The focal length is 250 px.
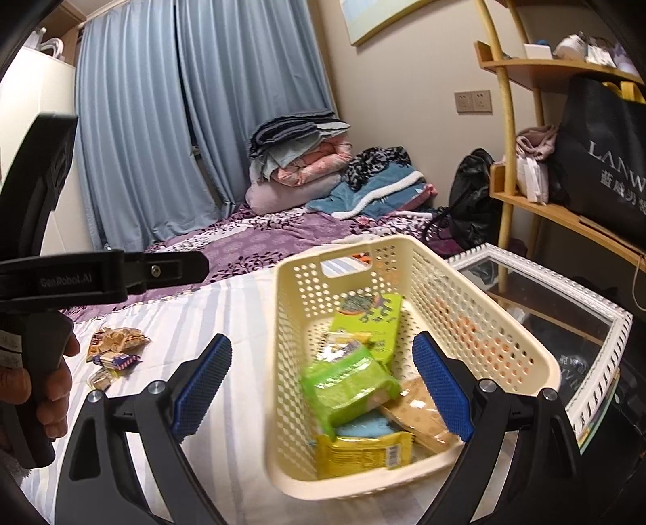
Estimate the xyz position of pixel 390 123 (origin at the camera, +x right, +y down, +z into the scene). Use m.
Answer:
(0.364, -0.761, 1.134)

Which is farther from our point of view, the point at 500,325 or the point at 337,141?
the point at 337,141

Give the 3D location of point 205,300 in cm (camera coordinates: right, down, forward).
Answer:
(-26.8, 7.8, 52.3)

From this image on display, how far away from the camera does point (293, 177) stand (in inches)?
49.22

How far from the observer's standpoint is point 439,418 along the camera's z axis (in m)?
0.14

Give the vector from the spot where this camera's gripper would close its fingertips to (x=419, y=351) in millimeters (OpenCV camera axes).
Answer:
(44, 3, -24)

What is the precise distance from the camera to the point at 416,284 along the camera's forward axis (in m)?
0.33

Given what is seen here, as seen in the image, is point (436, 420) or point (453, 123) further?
point (453, 123)

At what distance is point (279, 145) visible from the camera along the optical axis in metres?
1.16

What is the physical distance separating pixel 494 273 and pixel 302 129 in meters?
1.10

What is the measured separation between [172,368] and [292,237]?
74.5 centimetres

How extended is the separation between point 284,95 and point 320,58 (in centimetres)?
38.6

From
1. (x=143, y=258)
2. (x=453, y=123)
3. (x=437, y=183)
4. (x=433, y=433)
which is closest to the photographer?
(x=143, y=258)

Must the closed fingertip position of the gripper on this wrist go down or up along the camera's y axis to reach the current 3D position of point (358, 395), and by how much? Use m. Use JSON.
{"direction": "down", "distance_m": 0.059}

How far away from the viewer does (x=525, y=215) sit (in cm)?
61.5

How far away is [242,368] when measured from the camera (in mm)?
300

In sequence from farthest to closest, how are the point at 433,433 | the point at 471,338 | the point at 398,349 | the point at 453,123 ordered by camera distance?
the point at 453,123
the point at 398,349
the point at 471,338
the point at 433,433

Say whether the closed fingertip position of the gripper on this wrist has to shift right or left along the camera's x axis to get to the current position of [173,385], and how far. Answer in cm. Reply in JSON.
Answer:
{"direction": "left", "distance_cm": 5.4}

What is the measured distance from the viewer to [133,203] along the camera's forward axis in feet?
3.97

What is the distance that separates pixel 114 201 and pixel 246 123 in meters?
1.03

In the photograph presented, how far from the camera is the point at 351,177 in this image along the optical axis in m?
1.14

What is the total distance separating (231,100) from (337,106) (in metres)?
0.76

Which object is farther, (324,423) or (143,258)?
(324,423)

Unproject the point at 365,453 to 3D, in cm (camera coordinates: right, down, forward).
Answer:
(3.3, 14.1, 14.6)

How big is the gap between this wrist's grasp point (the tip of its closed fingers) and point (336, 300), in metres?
0.23

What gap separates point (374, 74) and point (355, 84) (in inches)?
8.84

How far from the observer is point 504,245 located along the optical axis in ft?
1.58
